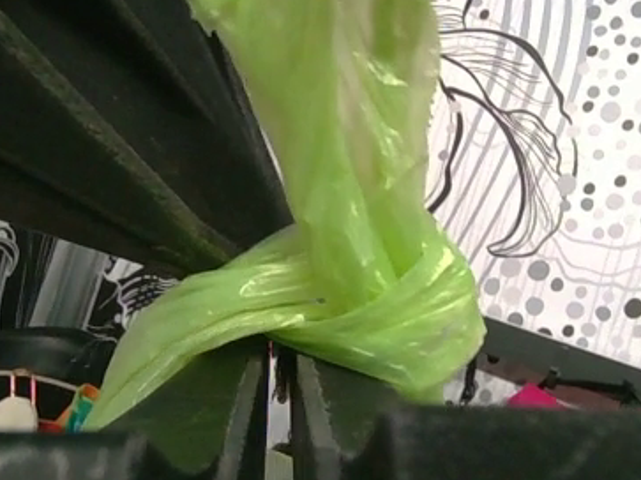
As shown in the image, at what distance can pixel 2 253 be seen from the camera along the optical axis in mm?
724

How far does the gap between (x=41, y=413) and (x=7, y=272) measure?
8.66 inches

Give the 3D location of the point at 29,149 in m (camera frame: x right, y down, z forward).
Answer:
(-0.042, -0.013, 0.095)

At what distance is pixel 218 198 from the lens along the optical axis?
126 millimetres

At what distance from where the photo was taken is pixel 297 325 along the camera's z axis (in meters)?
0.10

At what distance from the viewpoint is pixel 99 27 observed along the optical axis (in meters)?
0.10

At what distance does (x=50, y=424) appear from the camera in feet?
1.90

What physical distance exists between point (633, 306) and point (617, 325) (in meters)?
0.02

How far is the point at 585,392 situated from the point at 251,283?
1.584ft

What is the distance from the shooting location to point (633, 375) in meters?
0.53

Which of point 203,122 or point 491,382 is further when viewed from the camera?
point 491,382

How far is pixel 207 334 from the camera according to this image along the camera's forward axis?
4.07 inches

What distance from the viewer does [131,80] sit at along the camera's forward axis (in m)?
0.11

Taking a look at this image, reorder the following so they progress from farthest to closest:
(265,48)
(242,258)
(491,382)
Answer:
(491,382), (242,258), (265,48)

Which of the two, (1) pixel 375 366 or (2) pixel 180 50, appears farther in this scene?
(2) pixel 180 50

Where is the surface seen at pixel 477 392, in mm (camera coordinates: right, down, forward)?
(133, 130, 597)

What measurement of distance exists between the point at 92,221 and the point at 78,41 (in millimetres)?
29

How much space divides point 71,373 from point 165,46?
1.850 ft

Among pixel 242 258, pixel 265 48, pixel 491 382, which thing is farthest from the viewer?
pixel 491 382

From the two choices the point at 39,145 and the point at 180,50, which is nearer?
the point at 39,145

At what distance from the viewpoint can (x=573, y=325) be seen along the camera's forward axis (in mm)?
595

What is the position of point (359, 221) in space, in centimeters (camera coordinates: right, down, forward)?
(0.6, -0.3, 10.4)

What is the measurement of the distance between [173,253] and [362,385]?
0.04 meters
